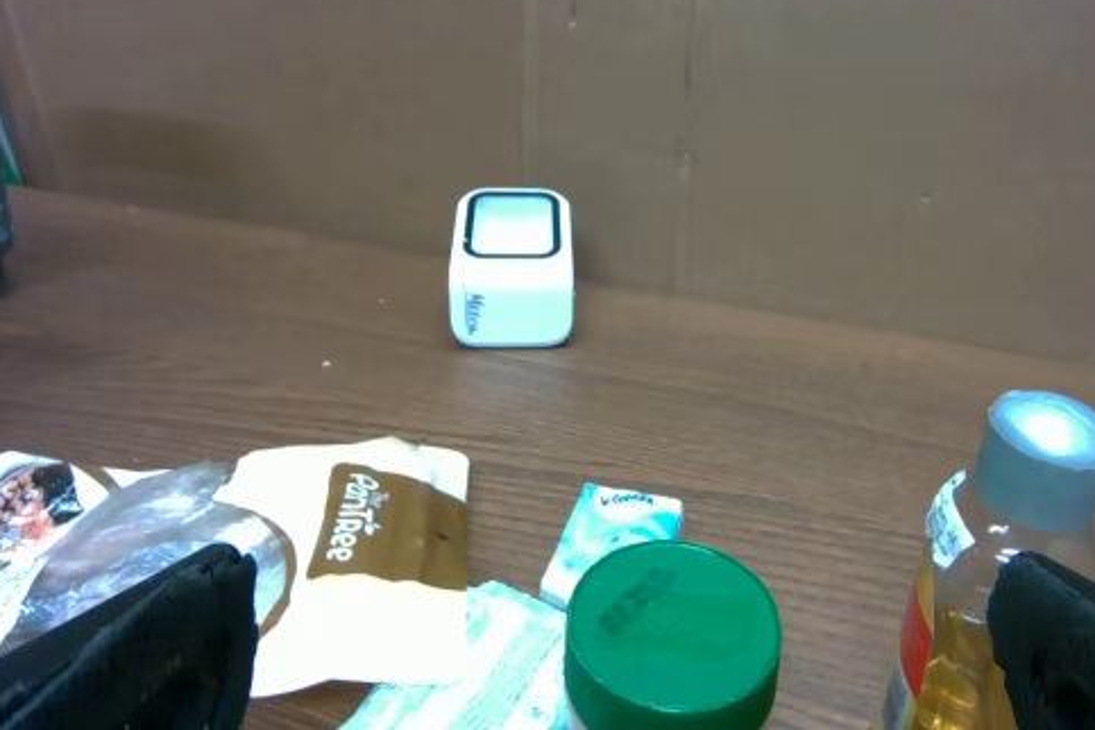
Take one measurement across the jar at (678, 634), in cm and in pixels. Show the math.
True size ≈ 6.3 cm
Edges: (565, 634), (781, 634)
Size in the image = 781 - 565 = 216 px
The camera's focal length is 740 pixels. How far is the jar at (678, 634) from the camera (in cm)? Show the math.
Depth = focal length × true size / size in the image = 740 × 6.3 / 216 = 21.6 cm
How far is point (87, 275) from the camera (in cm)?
62.9
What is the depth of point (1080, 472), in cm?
17.3
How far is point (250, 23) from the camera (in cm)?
69.2
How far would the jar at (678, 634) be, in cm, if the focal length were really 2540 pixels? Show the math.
Depth = focal length × true size / size in the image = 2540 × 6.3 / 216 = 74.1 cm
